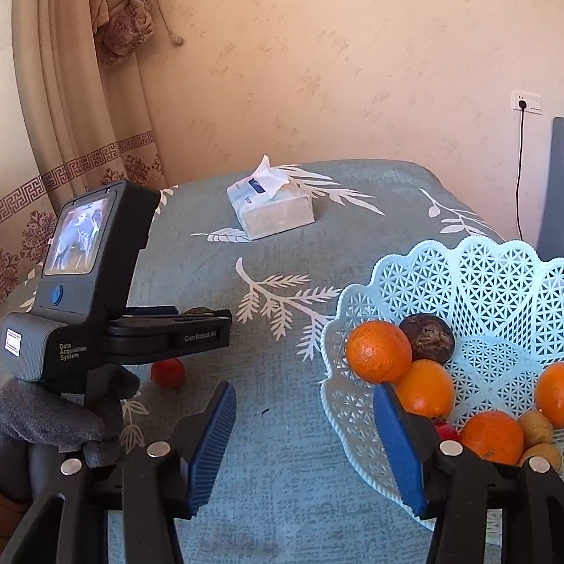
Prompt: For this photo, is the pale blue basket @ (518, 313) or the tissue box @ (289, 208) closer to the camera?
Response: the pale blue basket

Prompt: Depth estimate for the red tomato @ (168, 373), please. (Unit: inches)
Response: roughly 8.7 inches

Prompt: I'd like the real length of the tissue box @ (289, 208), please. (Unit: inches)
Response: roughly 3.7 inches

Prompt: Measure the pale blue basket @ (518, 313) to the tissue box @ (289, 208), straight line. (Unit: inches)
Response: roughly 11.4 inches

